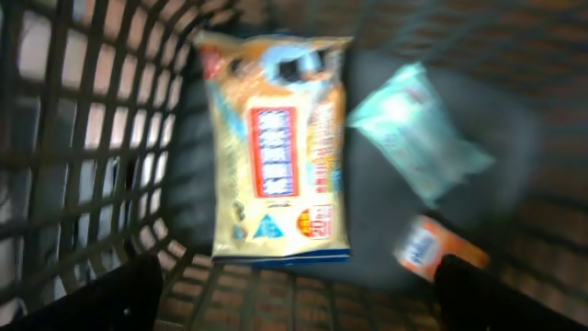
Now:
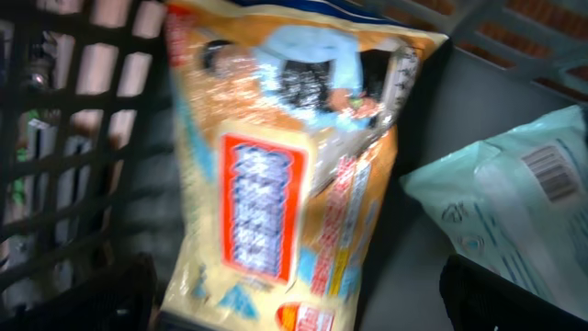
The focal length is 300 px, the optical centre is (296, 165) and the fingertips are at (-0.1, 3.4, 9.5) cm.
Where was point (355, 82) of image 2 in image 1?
[312, 65]
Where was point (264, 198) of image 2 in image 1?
[278, 140]
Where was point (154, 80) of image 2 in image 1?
[183, 97]
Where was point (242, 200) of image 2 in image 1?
[265, 146]
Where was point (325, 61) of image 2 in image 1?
[296, 59]
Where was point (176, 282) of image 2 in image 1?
[220, 233]
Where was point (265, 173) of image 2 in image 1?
[277, 124]
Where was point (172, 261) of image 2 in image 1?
[209, 224]
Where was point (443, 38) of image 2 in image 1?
[351, 38]
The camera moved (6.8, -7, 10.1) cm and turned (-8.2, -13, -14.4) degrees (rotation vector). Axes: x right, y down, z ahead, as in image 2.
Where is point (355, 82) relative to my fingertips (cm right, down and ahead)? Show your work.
Same point in image 1: (312, 65)
Lens distortion: small
Without the rotation = (312, 65) rotated by (8.2, 13, 14.4) degrees = (418, 26)
Parallax in x = 418 - 355 = 63 px
Pixels from centre = 418 - 296 = 122 px
Depth = (focal length * move right - pixels from centre * move ahead) / parallax = (300 * 6.8 - 122 * 10.1) / 63 = (2040 - 1232.2) / 63 = 807.8 / 63 = 12.8 cm
Right of the camera = (x - centre x) * depth / focal length = (355 - 296) * 12.8 / 300 = 2.5 cm
Down from the camera = (y - centre y) * depth / focal length = (82 - 165) * 12.8 / 300 = -3.5 cm
From the fingertips = (right, down, depth) - fingertips = (2.5, -3.5, 12.8) - (-0.1, 3.4, 9.5) = (2.6, -6.9, 3.3) cm
Would the fingertips close on that exact spot? no
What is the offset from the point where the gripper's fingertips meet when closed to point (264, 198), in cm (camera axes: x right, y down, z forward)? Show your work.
Same point in image 1: (278, 140)
Lens distortion: small
Without the rotation = (278, 140) rotated by (8.2, 13, 14.4) degrees = (359, 100)
Parallax in y = 100 - 198 = -98 px
Pixels from centre = 100 - 165 = -65 px
Depth = (focal length * move down - pixels from centre * move ahead) / parallax = (300 * (-7) - (-65) * 10.1) / (-98) = (-2100 - (-656.5)) / (-98) = -1443.5 / (-98) = 14.7 cm
Right of the camera = (x - centre x) * depth / focal length = (264 - 296) * 14.7 / 300 = -1.6 cm
Down from the camera = (y - centre y) * depth / focal length = (198 - 165) * 14.7 / 300 = 1.6 cm
From the fingertips = (right, down, depth) - fingertips = (-1.6, 1.6, 14.7) - (-0.1, 3.4, 9.5) = (-1.5, -1.8, 5.2) cm
Would the fingertips close on that exact spot? no
